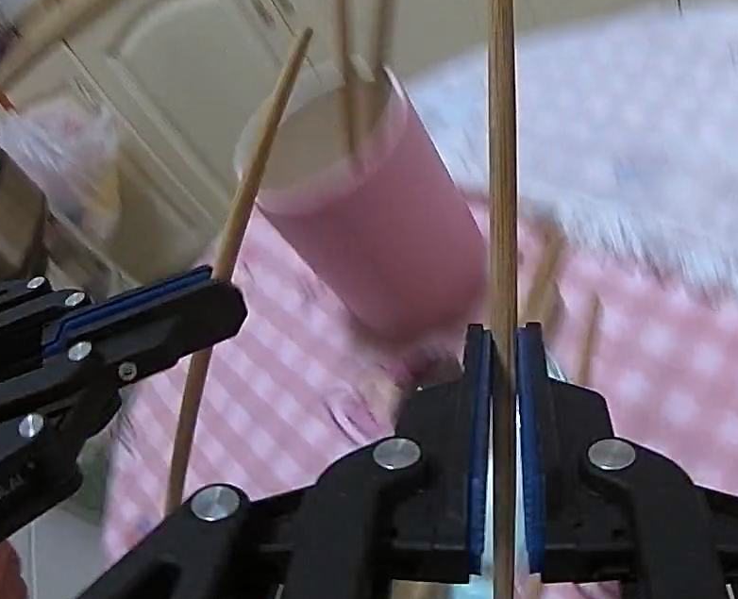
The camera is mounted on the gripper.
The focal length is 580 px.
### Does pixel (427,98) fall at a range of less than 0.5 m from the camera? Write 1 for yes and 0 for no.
1

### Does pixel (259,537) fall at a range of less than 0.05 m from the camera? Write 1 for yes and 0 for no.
0

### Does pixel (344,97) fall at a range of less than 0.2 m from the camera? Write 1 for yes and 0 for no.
0

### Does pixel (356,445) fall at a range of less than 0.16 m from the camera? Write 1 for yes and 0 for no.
0

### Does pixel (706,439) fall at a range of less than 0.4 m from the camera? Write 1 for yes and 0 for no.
1

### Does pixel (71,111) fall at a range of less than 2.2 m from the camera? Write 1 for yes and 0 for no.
1

